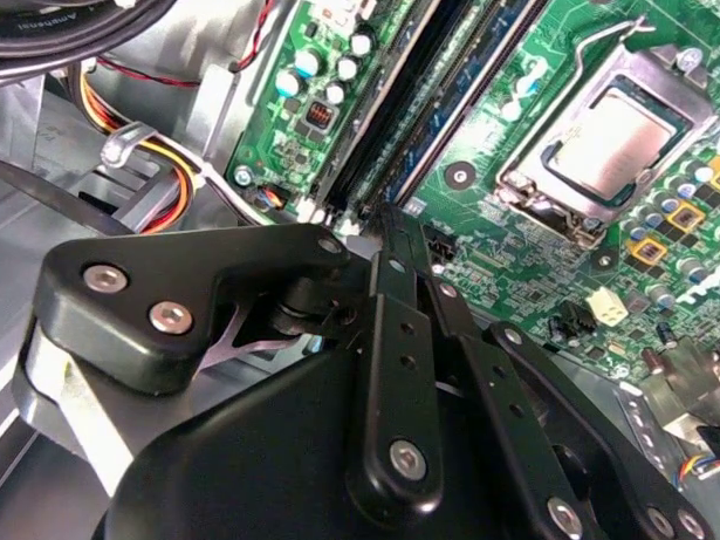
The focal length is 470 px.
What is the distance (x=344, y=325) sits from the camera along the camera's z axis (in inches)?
4.48

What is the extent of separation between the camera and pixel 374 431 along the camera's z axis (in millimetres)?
67

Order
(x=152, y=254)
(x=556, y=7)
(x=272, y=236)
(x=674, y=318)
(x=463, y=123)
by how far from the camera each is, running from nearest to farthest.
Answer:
(x=152, y=254) < (x=272, y=236) < (x=556, y=7) < (x=463, y=123) < (x=674, y=318)

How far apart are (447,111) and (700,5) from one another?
82 mm

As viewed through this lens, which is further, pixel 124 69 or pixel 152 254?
pixel 124 69

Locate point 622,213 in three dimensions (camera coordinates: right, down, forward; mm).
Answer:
(103, -22, 180)

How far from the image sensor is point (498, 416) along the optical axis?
0.271 feet

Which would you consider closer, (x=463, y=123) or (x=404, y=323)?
(x=404, y=323)

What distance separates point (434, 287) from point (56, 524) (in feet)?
0.508

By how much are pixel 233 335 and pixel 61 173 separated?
0.320 ft

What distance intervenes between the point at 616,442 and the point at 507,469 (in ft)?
0.127

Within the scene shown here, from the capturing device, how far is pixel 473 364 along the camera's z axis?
96 mm

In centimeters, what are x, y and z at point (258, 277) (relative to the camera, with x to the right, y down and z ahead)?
(-2.2, 0.1, 9.9)

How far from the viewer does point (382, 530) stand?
6.2 centimetres

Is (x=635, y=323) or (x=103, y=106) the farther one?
(x=635, y=323)

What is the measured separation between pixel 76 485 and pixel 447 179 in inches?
7.19

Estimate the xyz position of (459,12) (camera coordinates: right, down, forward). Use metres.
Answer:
(0.032, -0.083, 0.146)

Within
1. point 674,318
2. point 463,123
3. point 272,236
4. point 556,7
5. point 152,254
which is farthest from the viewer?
point 674,318

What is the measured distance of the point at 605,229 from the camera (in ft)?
0.609

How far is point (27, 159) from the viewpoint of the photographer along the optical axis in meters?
0.139

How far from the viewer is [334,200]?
176 millimetres

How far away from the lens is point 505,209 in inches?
7.38
